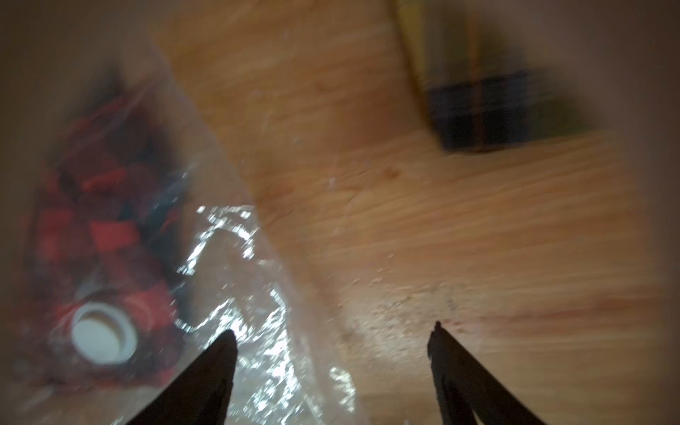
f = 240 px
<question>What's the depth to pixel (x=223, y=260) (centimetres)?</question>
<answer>Its depth is about 21.9 centimeters.</answer>
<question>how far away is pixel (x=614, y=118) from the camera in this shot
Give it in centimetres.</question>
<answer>Looks like 14.3 centimeters.</answer>
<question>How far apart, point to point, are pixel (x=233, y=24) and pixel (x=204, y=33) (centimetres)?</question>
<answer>That's roughly 2.8 centimeters.</answer>
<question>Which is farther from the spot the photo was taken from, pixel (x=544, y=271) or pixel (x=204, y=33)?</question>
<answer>I'd go with pixel (x=204, y=33).</answer>
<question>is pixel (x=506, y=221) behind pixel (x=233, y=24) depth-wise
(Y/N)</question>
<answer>N</answer>
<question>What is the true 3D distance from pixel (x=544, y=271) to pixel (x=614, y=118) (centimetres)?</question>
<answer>roughly 9.6 centimeters</answer>
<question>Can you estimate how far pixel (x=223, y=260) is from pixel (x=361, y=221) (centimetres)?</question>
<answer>I get 13.2 centimeters.</answer>
